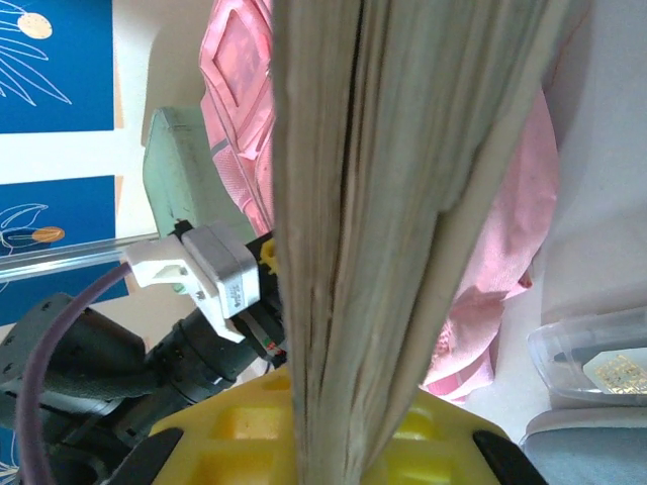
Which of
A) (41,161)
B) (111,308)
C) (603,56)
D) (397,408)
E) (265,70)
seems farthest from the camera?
(111,308)

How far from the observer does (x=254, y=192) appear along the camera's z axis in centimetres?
40.5

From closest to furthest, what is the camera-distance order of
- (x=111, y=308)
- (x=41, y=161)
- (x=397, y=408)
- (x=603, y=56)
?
1. (x=397, y=408)
2. (x=603, y=56)
3. (x=41, y=161)
4. (x=111, y=308)

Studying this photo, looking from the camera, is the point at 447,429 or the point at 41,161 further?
the point at 41,161

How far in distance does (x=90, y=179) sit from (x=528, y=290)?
0.791 metres

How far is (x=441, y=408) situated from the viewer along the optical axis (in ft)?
0.230

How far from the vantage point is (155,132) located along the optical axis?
59.1cm

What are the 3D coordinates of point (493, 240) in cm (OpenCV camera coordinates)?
(10.2, -0.1, 23.5)

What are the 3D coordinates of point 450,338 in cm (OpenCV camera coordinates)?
(8.4, 6.3, 25.9)

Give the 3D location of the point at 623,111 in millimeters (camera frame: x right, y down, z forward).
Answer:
(146, -63, 190)

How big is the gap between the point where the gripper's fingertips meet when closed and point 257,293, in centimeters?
15.4

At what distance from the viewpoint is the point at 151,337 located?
928 mm

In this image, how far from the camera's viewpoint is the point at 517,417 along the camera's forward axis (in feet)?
0.886

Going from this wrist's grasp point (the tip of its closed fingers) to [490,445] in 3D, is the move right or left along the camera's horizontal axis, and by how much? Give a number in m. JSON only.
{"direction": "right", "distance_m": 0.024}

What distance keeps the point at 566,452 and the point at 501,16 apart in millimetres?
243

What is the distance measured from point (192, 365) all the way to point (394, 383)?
23.0cm

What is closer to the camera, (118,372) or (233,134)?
(118,372)

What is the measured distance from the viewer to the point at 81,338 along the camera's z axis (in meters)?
0.219

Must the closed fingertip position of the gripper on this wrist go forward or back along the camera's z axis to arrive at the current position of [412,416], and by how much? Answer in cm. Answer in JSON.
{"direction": "back", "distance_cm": 2.3}

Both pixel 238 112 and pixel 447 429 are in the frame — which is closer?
pixel 447 429

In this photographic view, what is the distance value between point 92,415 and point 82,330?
0.060 meters

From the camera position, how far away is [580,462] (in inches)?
8.08

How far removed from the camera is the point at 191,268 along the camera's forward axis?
0.679 feet

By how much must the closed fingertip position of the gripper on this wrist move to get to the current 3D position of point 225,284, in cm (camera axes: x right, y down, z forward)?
(-5.1, -1.2, 11.4)

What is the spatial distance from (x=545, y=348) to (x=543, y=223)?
0.252ft

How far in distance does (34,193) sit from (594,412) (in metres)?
0.881

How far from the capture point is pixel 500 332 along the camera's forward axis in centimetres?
26.9
